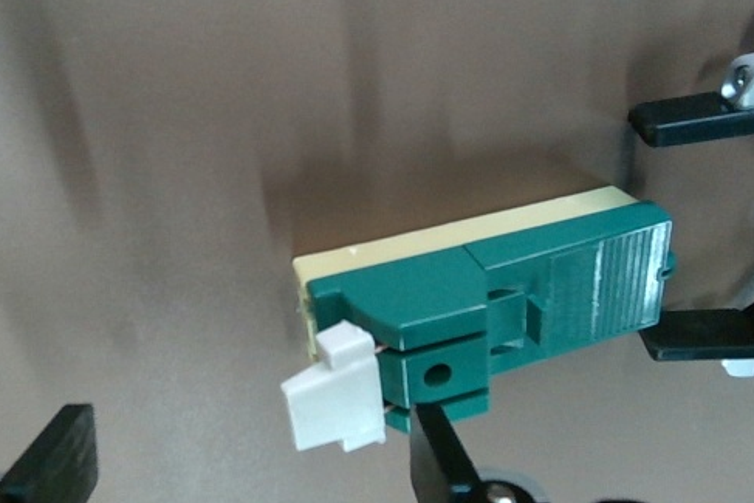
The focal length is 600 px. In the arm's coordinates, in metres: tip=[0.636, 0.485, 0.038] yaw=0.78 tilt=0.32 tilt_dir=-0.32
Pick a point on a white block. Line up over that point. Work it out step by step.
White block: at (335, 401)
Where the gripper would land: (238, 331)
Gap right in the image ~ 0.023 m
Gap up in the image ~ 0.007 m, ignoring height (the point only appears below the landing spot because of the viewpoint)
Image right, in the arm's axes = (cos(yaw), sin(yaw)) = (cos(0.78), sin(0.78)) = (0.711, 0.703)
Image up, in the arm's axes = (-sin(yaw), cos(yaw)) = (-0.703, 0.711)
Move = gap right * image right + gap up * image up = 0.023 * (0.711, 0.703) + 0.007 * (-0.703, 0.711) = (0.011, 0.021) m
Target = tip + move = (0.636, 0.485) + (0.011, 0.021) = (0.647, 0.506) m
Length of the move = sqrt(0.011**2 + 0.021**2) = 0.024 m
Lined up already (within 0.02 m)? 0.024 >= 0.02, so no
